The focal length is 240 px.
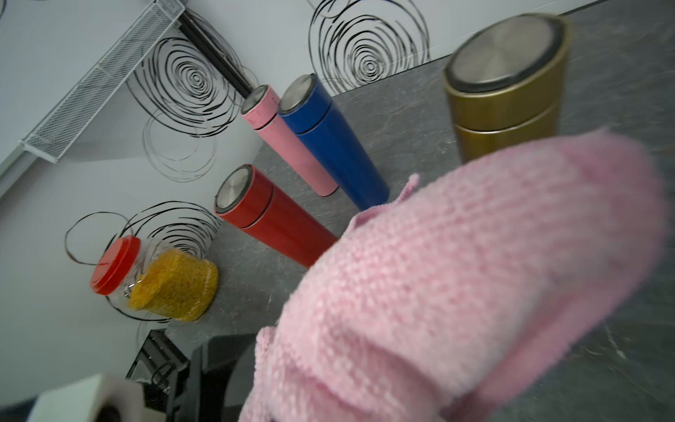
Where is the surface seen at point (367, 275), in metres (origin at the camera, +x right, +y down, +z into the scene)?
(0.008, 0.013, 0.049)

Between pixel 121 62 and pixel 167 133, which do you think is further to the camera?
pixel 167 133

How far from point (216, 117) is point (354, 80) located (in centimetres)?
45.1

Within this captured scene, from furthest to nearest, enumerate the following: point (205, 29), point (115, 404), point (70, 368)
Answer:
point (205, 29) → point (70, 368) → point (115, 404)

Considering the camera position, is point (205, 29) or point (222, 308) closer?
point (222, 308)

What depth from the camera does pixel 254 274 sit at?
0.52 m

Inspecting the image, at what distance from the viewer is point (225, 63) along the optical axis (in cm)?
75.7

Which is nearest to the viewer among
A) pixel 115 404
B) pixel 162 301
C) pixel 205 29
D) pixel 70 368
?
pixel 115 404

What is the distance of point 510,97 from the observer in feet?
0.43

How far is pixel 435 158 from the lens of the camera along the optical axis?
1.298 feet

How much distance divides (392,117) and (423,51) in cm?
18.6

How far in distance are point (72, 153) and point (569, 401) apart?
0.88m

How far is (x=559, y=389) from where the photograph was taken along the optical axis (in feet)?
0.69

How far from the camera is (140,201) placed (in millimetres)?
617

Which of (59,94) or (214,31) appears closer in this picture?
(59,94)

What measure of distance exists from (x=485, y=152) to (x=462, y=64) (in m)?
0.06

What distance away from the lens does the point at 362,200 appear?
38.9 cm

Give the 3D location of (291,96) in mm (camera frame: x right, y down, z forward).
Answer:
(-46, -126, 280)

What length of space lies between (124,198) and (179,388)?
62.3 centimetres

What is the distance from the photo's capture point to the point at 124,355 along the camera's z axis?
598mm

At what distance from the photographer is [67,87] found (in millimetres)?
512

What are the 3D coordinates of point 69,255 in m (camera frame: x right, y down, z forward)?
(-0.578, 0.093, 0.521)

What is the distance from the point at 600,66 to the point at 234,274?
71.4cm
